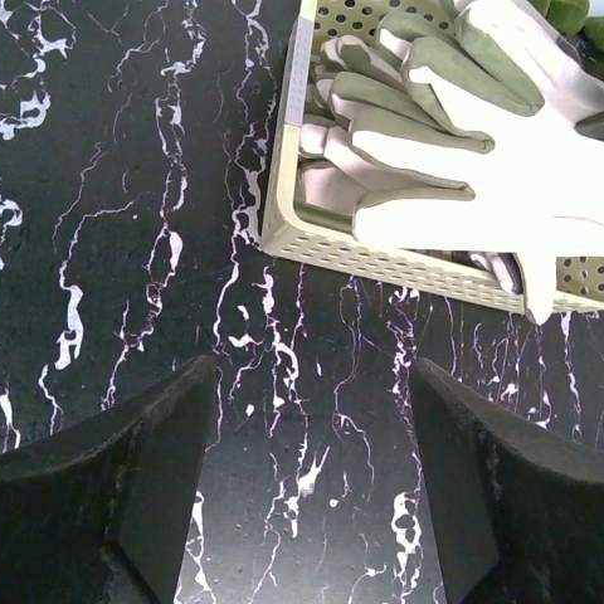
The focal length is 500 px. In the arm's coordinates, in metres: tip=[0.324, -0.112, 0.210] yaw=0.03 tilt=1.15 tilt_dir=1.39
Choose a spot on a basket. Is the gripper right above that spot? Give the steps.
Basket: pixel (590, 282)
Spot straight below the gripper: (185, 397)
Error right in the picture ≈ 0.311 m
Error up in the picture ≈ 0.099 m
Picture right, in the arm's axes = (cos(yaw), sin(yaw)) = (cos(0.03), sin(0.03)) = (1.000, 0.030)
Picture up, in the arm's axes = (-sin(yaw), cos(yaw)) = (-0.030, 1.000)
Move = error right * picture right + error up * picture up = 0.311 * (1.000, 0.030) + 0.099 * (-0.030, 1.000) = (0.308, 0.108) m
Goal = tip + move = (0.324, -0.112) + (0.308, 0.108) = (0.632, -0.004) m
Distance to move = sqrt(0.308^2 + 0.108^2) = 0.326 m
Lined up (within 0.02 m)? 0.326 >= 0.02, so no
